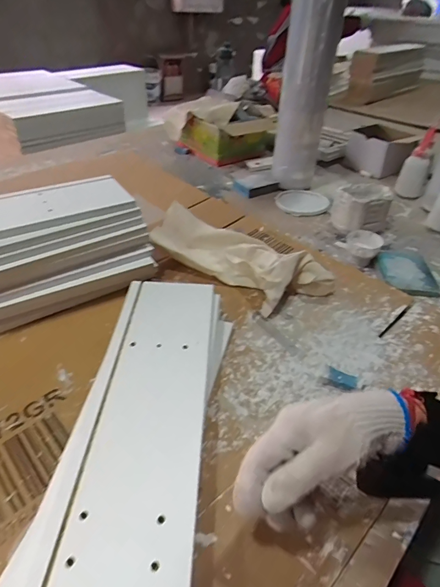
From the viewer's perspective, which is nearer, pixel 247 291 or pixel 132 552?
pixel 132 552

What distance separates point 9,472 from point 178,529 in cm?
20.8

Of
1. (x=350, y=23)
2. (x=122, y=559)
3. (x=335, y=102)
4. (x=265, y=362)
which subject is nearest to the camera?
(x=122, y=559)

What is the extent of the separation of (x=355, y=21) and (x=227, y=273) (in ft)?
7.740

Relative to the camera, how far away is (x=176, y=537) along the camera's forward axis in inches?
11.63

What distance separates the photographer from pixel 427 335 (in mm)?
558

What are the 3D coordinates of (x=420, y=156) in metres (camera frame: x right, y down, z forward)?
(0.501, -0.342, 0.924)

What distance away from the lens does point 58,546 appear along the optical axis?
28.9 cm

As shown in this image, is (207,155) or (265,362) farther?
(207,155)

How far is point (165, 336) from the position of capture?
0.461 m

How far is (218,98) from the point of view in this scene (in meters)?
1.182

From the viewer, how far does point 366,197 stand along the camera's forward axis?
777 millimetres

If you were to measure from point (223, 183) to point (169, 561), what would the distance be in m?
0.865

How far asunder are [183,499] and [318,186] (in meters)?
0.884

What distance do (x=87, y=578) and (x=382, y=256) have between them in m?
0.676

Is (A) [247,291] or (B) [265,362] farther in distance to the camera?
(A) [247,291]

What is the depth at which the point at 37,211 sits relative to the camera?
0.547m

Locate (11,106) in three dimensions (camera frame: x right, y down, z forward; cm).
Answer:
(-106.4, -95.7, 188.9)

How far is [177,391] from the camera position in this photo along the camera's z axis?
39.8 centimetres

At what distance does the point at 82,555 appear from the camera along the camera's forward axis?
0.283 m

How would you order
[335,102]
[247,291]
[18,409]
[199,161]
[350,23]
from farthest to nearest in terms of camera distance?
[350,23]
[335,102]
[199,161]
[247,291]
[18,409]

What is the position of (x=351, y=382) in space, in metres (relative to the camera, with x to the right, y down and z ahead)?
(0.169, 0.114, 0.476)

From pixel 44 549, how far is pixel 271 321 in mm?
398
